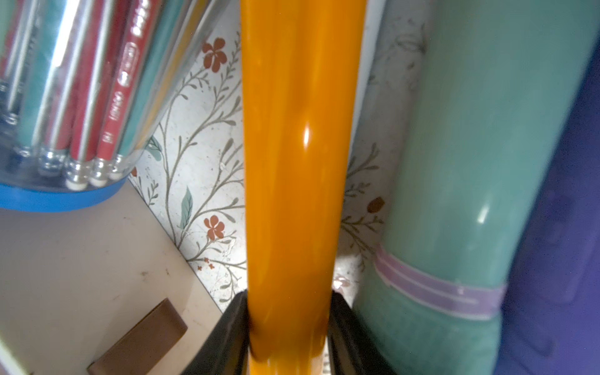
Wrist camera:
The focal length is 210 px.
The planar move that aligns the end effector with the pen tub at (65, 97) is 7.9 cm left and 8.0 cm up.
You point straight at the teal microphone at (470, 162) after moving 4.6 cm right and 6.8 cm up.
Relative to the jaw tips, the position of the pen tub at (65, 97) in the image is higher.
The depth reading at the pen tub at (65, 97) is 7.3 cm.
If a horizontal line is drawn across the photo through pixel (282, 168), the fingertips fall below it.
